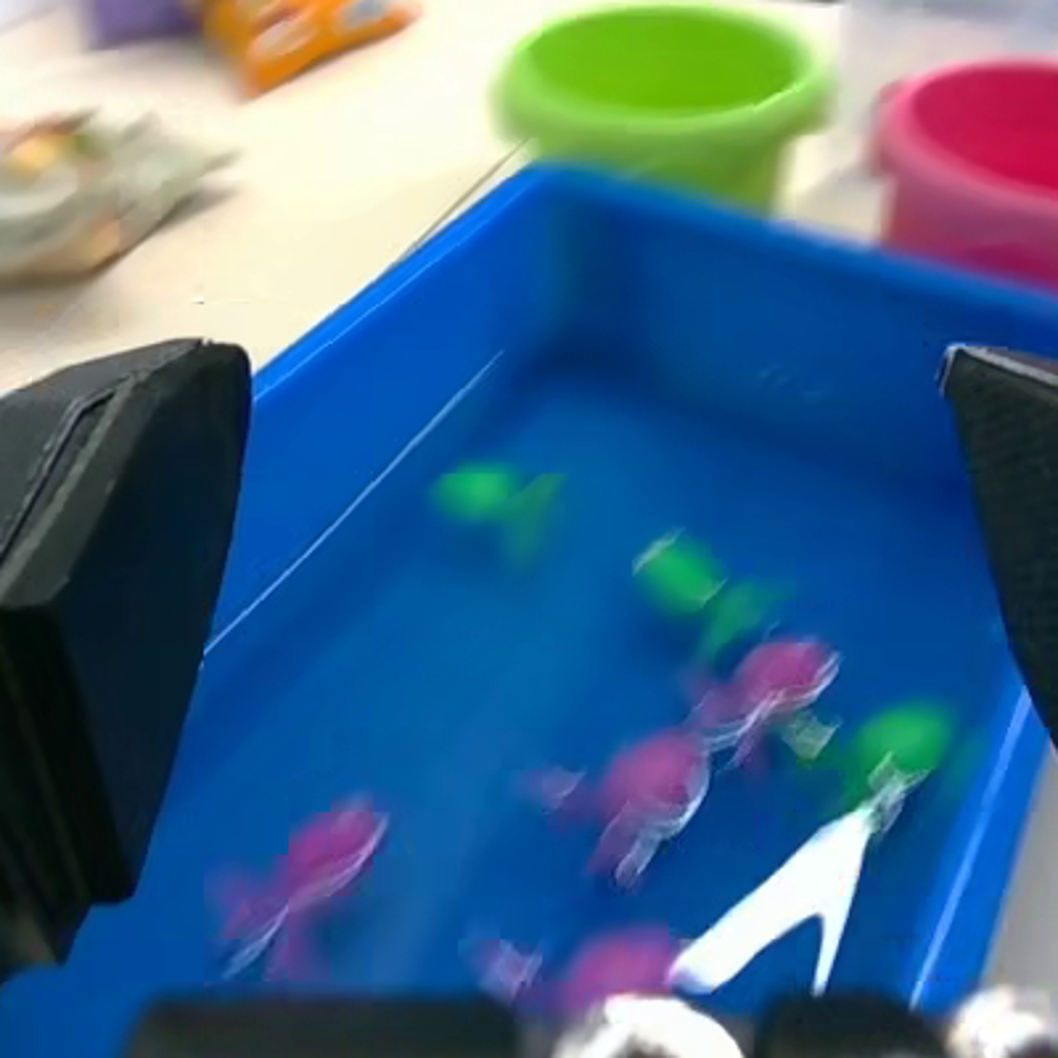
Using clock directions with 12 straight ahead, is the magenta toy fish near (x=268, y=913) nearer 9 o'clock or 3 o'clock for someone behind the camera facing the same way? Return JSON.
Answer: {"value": "9 o'clock"}
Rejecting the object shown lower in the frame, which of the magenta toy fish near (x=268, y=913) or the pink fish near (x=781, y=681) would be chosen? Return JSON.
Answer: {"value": "the pink fish"}
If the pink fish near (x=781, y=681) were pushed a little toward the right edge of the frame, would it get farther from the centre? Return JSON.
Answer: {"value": "yes"}
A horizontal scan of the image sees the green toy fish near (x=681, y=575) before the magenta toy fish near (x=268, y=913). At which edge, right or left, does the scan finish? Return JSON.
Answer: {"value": "left"}
